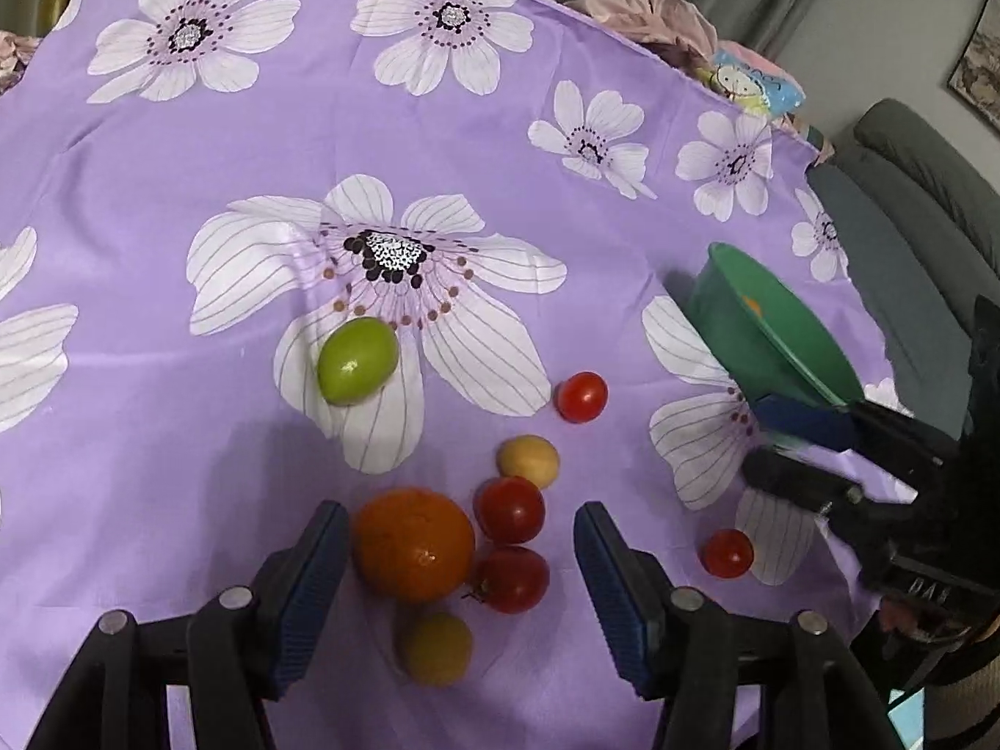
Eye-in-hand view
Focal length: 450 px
Between the green fruit near (359,355) and the cherry tomato near (579,398), the lens is nearest to the green fruit.
Edge to edge, the cherry tomato near (579,398) spans 3.0 cm.
Of the green bowl and the purple flowered cloth, the camera is closer to the green bowl.
